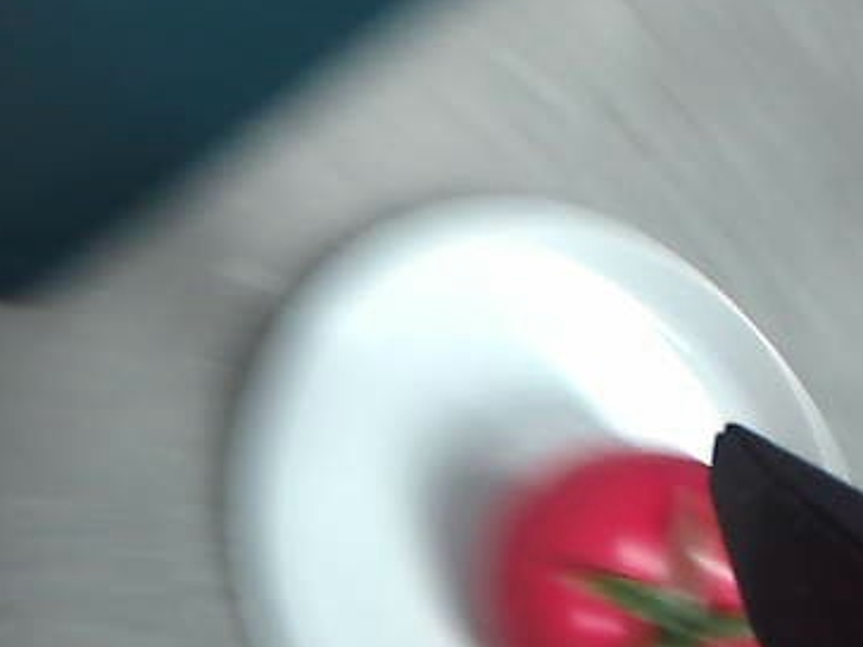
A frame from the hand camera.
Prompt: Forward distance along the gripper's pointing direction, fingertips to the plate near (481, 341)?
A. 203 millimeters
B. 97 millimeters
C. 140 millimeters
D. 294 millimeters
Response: A

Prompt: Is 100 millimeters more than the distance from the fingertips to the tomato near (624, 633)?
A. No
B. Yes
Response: A

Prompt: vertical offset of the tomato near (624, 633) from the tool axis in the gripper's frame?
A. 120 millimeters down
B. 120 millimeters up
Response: A

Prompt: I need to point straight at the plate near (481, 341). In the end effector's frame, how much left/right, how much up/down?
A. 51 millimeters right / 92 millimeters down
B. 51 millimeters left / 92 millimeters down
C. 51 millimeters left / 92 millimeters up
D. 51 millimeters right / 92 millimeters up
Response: A

